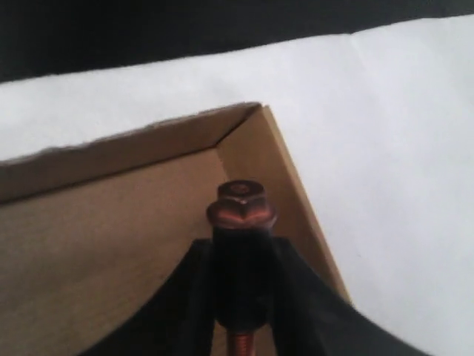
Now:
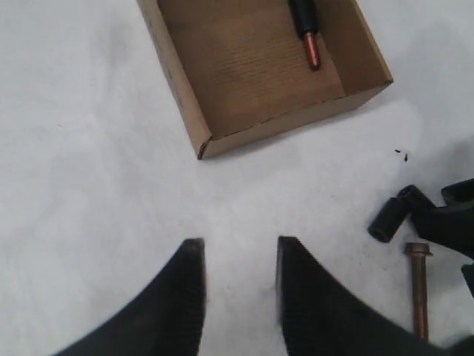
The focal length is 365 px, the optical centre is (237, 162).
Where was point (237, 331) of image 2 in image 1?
out of view
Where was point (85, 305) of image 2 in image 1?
out of view
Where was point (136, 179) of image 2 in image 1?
out of view
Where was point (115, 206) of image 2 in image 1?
out of view
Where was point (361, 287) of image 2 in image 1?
out of view
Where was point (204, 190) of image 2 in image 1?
out of view
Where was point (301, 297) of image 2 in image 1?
on the gripper
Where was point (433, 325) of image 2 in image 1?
out of view
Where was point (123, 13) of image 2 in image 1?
out of view
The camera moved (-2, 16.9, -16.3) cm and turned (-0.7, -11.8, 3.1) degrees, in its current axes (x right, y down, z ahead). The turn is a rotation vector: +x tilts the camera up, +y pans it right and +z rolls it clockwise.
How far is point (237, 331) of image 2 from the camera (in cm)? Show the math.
Same point in image 1: out of view, so can't triangulate
Depth by eye ~ 25.2 cm
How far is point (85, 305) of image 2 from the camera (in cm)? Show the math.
Same point in image 1: out of view, so can't triangulate
Depth by eye ~ 23.8 cm
